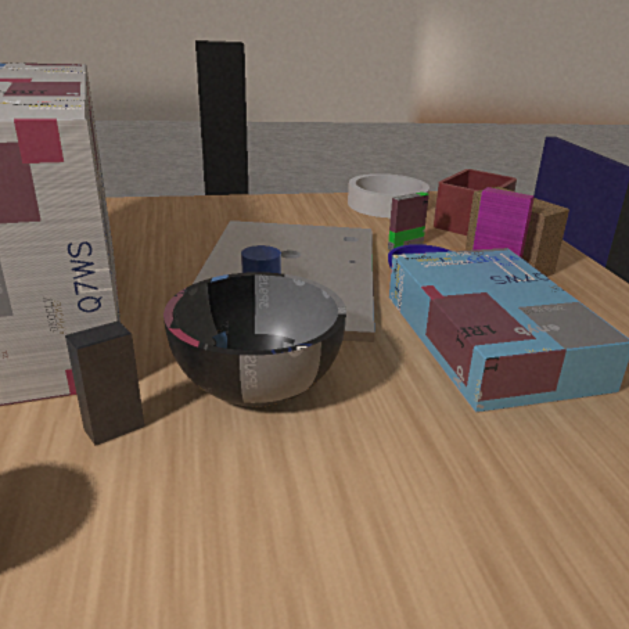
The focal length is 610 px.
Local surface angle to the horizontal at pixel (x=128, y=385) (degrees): 90 degrees
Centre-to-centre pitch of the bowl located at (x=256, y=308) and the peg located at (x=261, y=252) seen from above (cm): 11.7 centimetres
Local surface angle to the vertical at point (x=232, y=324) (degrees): 30 degrees
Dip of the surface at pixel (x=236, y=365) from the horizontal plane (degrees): 87 degrees
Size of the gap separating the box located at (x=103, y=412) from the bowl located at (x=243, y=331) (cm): 2.2 centimetres
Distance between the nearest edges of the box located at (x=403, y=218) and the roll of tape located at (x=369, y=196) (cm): 7.2 centimetres
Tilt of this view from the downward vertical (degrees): 62 degrees
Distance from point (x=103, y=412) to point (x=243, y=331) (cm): 10.9 centimetres
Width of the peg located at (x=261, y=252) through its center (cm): 3.0 centimetres
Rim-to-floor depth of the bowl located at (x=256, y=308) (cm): 4.6 centimetres
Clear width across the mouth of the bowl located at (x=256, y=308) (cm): 9.3 centimetres
